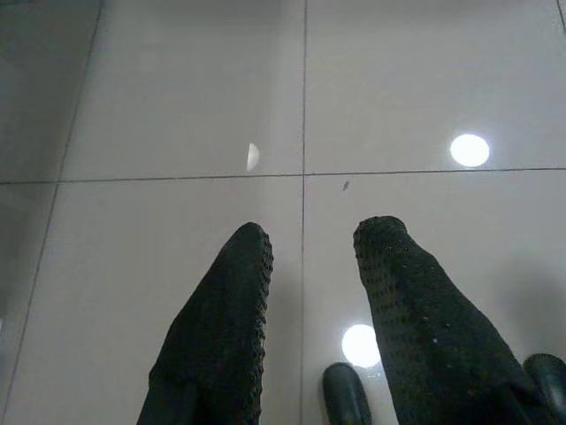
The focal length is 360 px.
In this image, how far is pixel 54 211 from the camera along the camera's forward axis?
0.867 metres

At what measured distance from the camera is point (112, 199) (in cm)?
85.3

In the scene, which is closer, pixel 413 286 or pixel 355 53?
pixel 413 286

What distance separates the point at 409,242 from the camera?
8.1 centimetres

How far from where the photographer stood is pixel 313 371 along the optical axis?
2.189 ft

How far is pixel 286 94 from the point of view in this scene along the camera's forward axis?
34.37 inches

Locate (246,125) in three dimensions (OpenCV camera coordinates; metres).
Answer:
(-0.092, -0.201, 0.865)

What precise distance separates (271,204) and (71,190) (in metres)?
0.491

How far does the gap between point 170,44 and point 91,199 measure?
446mm

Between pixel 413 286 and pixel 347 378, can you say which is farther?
pixel 347 378

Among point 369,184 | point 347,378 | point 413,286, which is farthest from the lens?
point 369,184

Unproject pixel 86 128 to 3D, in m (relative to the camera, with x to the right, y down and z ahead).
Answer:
(-0.505, -0.206, 0.924)

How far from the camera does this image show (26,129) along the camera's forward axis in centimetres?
95.0

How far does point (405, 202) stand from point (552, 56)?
50.2 cm

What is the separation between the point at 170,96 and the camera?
0.911 metres

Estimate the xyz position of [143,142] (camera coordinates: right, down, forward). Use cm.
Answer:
(-34.7, -16.6, 89.4)

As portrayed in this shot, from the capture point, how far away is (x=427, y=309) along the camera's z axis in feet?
0.207

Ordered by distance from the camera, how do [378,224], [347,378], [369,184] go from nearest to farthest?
[378,224]
[347,378]
[369,184]

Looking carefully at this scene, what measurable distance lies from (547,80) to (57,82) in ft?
3.961

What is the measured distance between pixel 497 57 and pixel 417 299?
98.4cm

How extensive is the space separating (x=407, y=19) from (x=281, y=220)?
59.2cm

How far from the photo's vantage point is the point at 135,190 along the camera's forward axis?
853mm
